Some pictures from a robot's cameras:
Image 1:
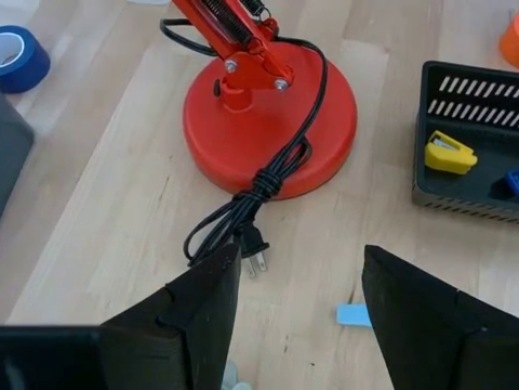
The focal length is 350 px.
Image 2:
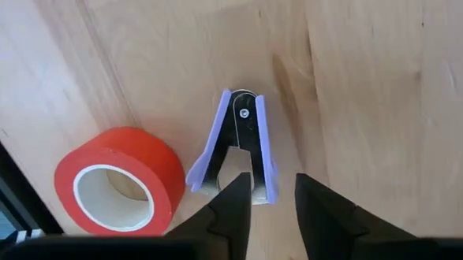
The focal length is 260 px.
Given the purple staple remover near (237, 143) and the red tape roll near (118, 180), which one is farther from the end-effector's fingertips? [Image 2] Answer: red tape roll
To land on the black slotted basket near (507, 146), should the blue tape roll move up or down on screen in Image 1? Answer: down
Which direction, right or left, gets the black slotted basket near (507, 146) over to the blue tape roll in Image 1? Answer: left
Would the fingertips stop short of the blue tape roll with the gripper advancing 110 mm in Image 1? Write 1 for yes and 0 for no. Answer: 1
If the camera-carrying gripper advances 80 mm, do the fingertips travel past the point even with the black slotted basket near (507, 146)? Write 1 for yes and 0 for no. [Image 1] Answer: 0
